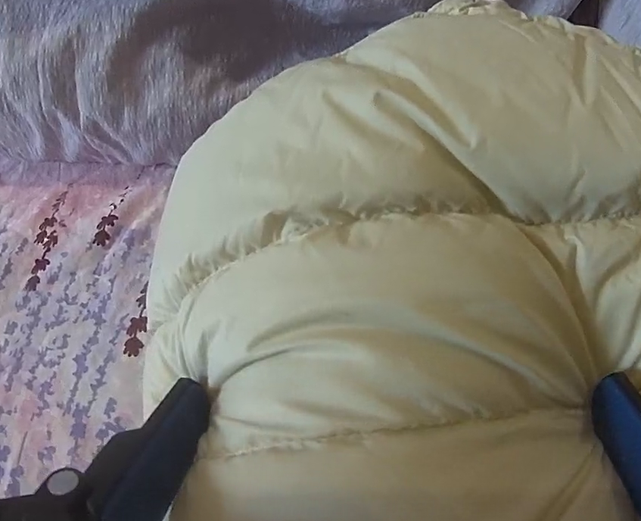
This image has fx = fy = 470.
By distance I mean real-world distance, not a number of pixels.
**Question:** How far from point (284,414) is point (113,398)? Tell me briefly.
**Answer:** Roughly 0.116 meters in a straight line.

**Question:** Where along the depth axis is point (284,414), counting from the camera? Tell me briefly.
**Answer:** Maybe 0.080 meters.

**Question:** How far back from the lens is point (459,434)? Tell me briefly.
**Answer:** Depth: 0.074 meters.

**Question:** What is the Euclidean distance between point (254,276) and point (346,138)? Tell me briefly.
**Answer:** My estimate is 0.032 meters.

**Question:** Distance, point (459,434) to point (627,207)? Tell me briefly.
**Answer:** ~0.059 meters

